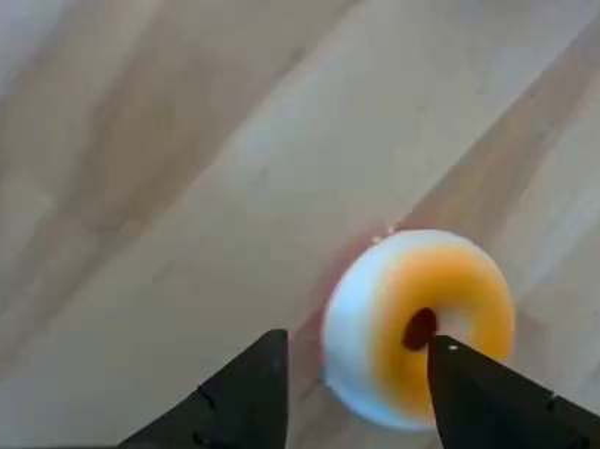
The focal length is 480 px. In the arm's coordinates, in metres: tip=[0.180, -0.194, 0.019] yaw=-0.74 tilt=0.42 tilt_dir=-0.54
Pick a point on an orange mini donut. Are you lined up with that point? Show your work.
Orange mini donut: pixel (421, 288)
Spot straight below the gripper: (330, 325)
Error right in the image ~ 0.022 m
Error up in the image ~ 0.010 m
Image right, in the arm's axes = (cos(yaw), sin(yaw)) = (cos(-0.74), sin(-0.74)) = (0.738, -0.674)
Image up, in the arm's axes = (-sin(yaw), cos(yaw)) = (0.674, 0.738)
Move = error right * image right + error up * image up = 0.022 * (0.738, -0.674) + 0.010 * (0.674, 0.738) = (0.023, -0.007) m
Target = tip + move = (0.180, -0.194) + (0.023, -0.007) = (0.203, -0.201) m
Length of the move = sqrt(0.023**2 + (-0.007)**2) = 0.024 m
Lined up (within 0.02 m)? 0.024 >= 0.02, so no
